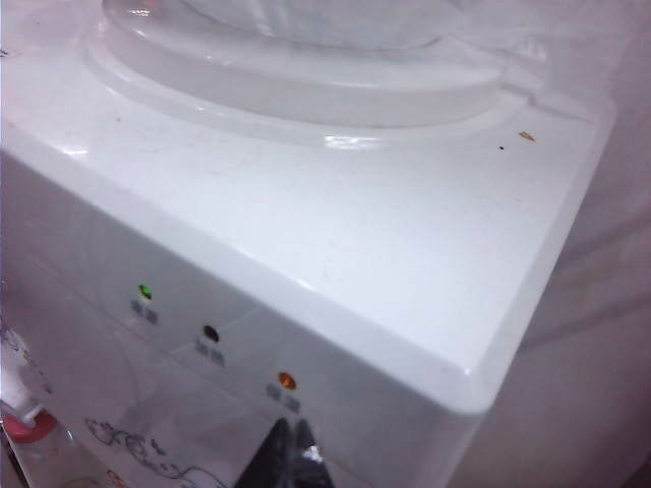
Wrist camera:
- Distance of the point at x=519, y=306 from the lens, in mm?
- The distance from the camera to the point at x=519, y=306 is 109 millimetres.
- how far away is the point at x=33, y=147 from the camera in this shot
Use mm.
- Relative to the camera, the point at x=33, y=147 sits at a depth of 138 millimetres.
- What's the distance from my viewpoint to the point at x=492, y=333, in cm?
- From the viewpoint of this photo, the point at x=492, y=333 is 10.0 centimetres away.
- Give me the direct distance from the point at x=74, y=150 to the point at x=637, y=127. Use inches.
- The segment joining the point at x=74, y=150 and the point at x=637, y=127 has a length of 12.9 inches.
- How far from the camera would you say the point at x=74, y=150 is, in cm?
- The z-distance from the camera to the point at x=74, y=150 is 13.7 centimetres.
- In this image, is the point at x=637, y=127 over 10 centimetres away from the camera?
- yes
